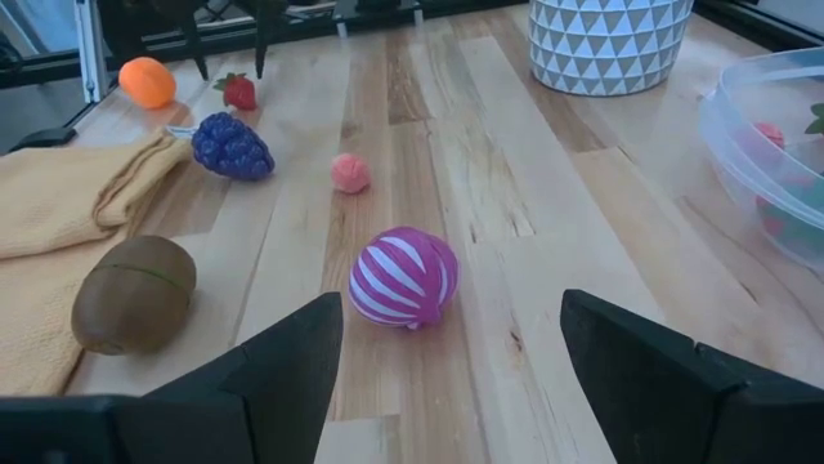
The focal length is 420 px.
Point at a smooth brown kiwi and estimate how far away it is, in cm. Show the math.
Pixel: (130, 311)
Opposite edges: (118, 354), (150, 235)
Size in pixels = √((150 − 118)² + (354 − 235)²) = 123 px
Physical size ≈ 6.3 cm
Depth = focal length × physical size ÷ size in pixels = 420 × 6.3 ÷ 123 = 21.5 cm
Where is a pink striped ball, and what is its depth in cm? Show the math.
Pixel: (404, 270)
Opposite edges: (381, 324), (426, 233)
Size in pixels = √((426 − 381)² + (324 − 233)²) = 102 px
Physical size ≈ 4.8 cm
Depth = focal length × physical size ÷ size in pixels = 420 × 4.8 ÷ 102 = 19.8 cm
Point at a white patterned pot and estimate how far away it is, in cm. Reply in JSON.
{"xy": [605, 43], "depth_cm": 32.9}
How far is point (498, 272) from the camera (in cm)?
23.6
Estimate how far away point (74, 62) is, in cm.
60.2
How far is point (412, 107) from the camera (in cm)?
39.5
